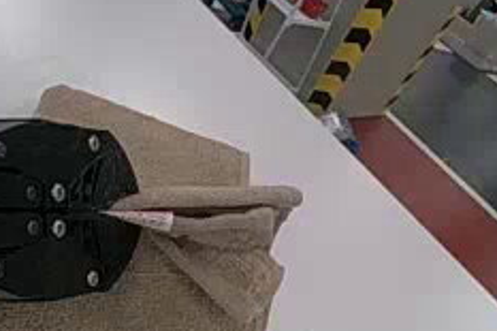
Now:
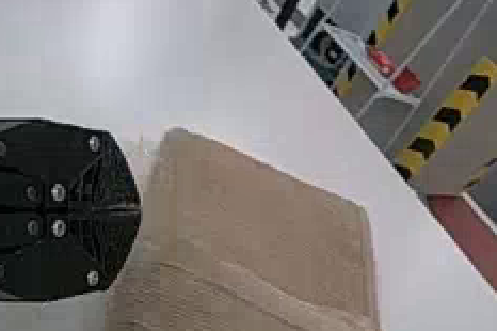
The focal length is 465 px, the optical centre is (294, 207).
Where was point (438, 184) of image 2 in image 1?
[358, 106]
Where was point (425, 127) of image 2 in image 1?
[338, 49]
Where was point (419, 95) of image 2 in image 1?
[328, 18]
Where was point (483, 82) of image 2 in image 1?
out of view
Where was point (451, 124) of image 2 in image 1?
[362, 45]
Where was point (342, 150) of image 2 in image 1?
[214, 59]
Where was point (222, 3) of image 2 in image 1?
out of view
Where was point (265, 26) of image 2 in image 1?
out of view
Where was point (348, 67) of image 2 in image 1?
out of view
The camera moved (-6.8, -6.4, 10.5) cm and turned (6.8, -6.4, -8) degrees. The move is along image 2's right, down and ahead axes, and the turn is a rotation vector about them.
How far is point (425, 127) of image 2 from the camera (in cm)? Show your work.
Same point in image 1: (338, 49)
Lens distortion: small
With the camera's turn undone = (338, 49) rotated by (-6.8, 6.4, 8) degrees = (406, 117)
Disparity in x = 406 − 425 = -19 px
Pixels from centre = 406 − 294 = 112 px
Depth = (focal length × move right − pixels from centre × move ahead) / disparity = (465 × (-6.8) − 112 × 10.5) / (-19) = (-3162 − 1176) / (-19) = -4338 / (-19) = 228.3 cm
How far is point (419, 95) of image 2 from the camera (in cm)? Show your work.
Same point in image 1: (328, 18)
Lens distortion: small
With the camera's turn undone = (328, 18) rotated by (-6.8, 6.4, 8) degrees = (400, 87)
Disparity in x = 400 − 419 = -19 px
Pixels from centre = 400 − 294 = 106 px
Depth = (focal length × move right − pixels from centre × move ahead) / disparity = (465 × (-6.8) − 106 × 10.5) / (-19) = (-3162 − 1113) / (-19) = -4275 / (-19) = 225.0 cm
